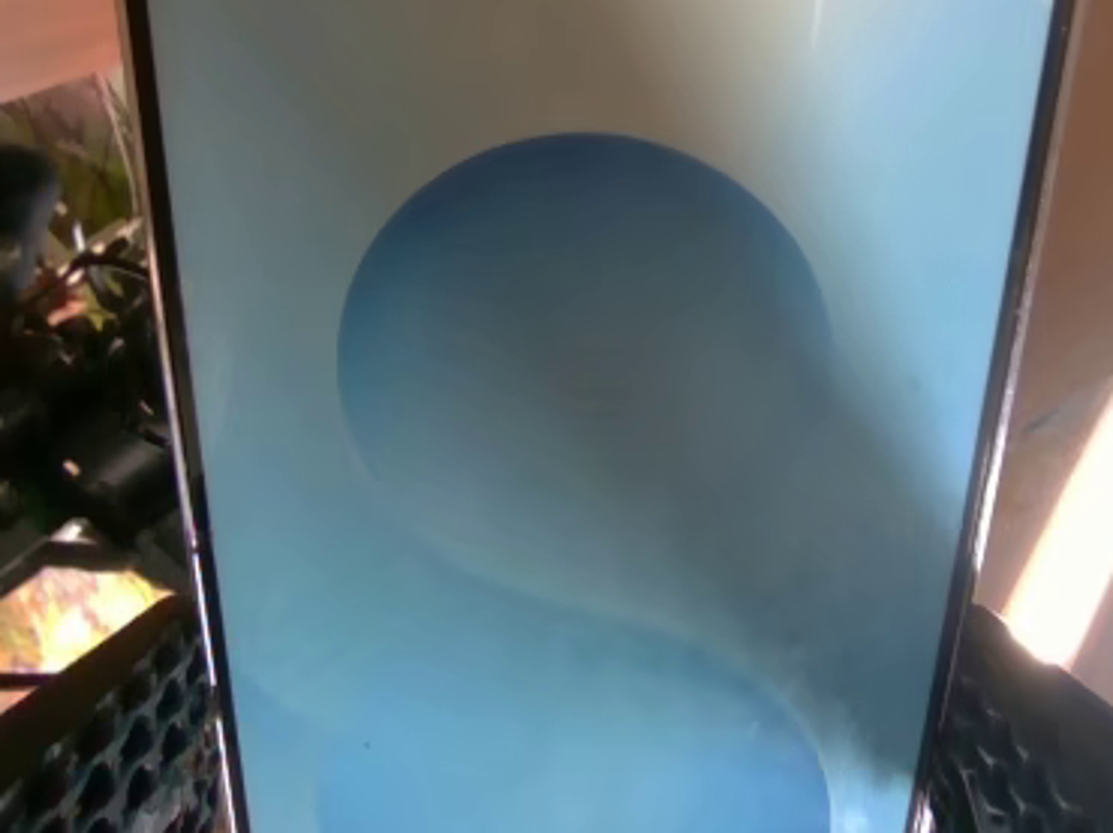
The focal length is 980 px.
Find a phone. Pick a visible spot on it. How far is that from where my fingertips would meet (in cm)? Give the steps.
Where the fingertips would meet: at (569, 649), depth ~ 9.5 cm
Phone: at (594, 28), depth ~ 7.2 cm
Ahead = object depth - fingertip depth = 7.2 - 9.5 = -2.3 cm
Right of the fingertips ~ 0.2 cm
Down from the fingertips ~ -5.4 cm
Total distance = sqrt(ahead**2 + right**2 + down**2) = sqrt((-2.3)**2 + 0.2**2 + (-5.4)**2) = 5.9 cm
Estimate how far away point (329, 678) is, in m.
0.092
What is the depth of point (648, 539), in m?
0.087
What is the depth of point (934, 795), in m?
0.095
